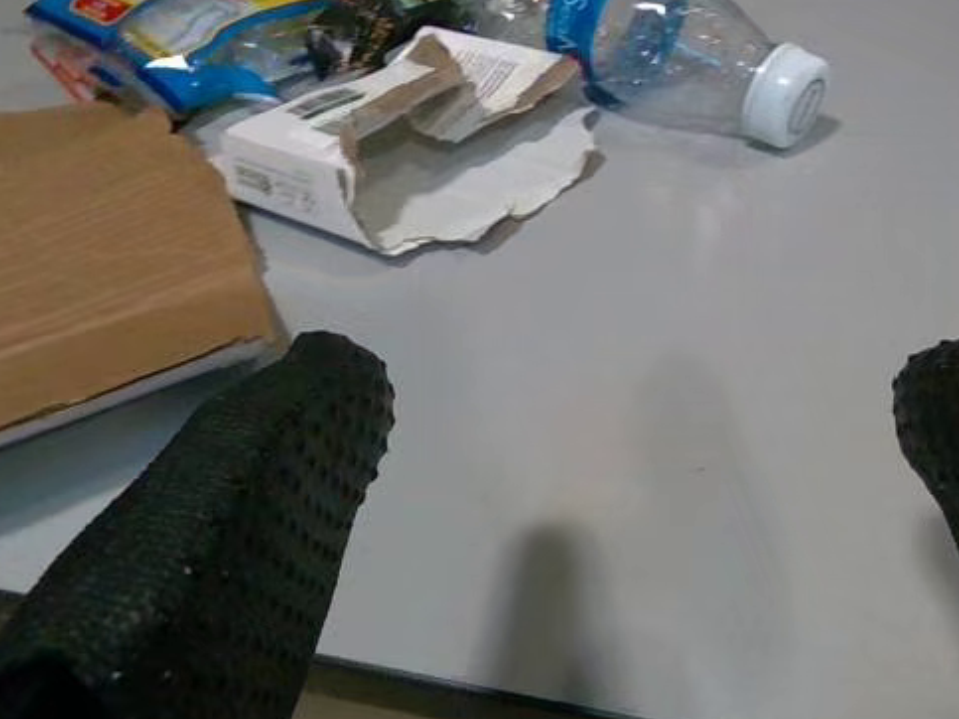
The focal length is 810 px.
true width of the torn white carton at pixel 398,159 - 4.2 inches
